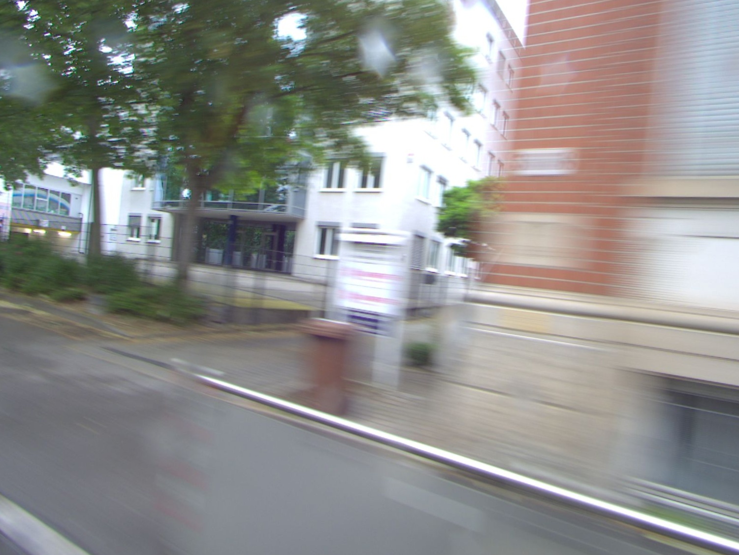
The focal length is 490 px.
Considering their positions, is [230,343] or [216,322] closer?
[230,343]

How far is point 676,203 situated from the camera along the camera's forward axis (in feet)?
11.0

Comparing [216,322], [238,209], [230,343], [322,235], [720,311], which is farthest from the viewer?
[322,235]

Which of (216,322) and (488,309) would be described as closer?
(488,309)

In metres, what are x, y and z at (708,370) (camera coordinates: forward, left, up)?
(3.09, -2.14, -0.57)

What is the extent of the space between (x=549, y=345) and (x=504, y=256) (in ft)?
2.42

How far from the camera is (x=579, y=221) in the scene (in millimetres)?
3499

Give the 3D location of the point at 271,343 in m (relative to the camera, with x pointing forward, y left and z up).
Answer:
(8.95, 1.82, -1.18)

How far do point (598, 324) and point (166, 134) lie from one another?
6.69 metres

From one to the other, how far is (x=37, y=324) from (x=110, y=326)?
128 cm

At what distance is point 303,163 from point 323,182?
15.7 meters

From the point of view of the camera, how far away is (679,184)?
329 centimetres

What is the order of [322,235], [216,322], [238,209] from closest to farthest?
[216,322] < [238,209] < [322,235]

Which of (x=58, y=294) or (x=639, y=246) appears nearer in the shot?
(x=639, y=246)

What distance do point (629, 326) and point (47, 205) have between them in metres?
51.6

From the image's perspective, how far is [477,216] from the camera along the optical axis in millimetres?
18986

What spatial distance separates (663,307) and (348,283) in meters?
3.80

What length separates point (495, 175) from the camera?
384 cm

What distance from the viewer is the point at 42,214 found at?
43336 millimetres

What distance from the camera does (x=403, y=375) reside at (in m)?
7.34

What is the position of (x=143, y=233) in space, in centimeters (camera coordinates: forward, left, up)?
(3204, 1500, 276)

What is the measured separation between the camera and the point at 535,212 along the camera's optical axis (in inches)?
144

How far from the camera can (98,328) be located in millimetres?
7903
